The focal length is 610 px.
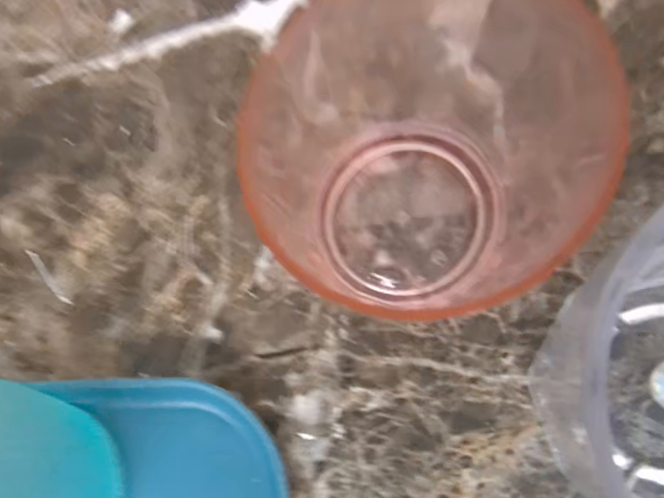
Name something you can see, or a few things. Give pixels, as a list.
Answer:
- pink glass (432, 139)

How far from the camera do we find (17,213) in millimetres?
226

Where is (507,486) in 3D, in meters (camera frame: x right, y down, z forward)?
(0.049, 0.067, 0.198)

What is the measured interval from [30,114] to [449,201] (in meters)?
0.16

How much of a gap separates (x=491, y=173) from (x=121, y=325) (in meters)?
0.13

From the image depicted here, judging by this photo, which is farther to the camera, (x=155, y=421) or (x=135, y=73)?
(x=135, y=73)

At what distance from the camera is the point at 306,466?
0.20 metres

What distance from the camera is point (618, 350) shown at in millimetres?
203

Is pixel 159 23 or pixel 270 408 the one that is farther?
pixel 159 23

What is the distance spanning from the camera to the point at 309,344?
0.21 meters

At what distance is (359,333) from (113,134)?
11.7cm

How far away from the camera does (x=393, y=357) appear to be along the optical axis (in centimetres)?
20.6

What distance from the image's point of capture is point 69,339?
21.5cm

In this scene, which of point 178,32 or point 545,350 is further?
point 178,32

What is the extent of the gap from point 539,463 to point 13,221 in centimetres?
20.1

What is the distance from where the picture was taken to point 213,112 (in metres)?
0.23

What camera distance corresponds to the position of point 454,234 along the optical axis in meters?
0.21

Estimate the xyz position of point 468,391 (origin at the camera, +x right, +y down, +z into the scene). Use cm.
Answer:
(3.9, 4.1, 20.4)
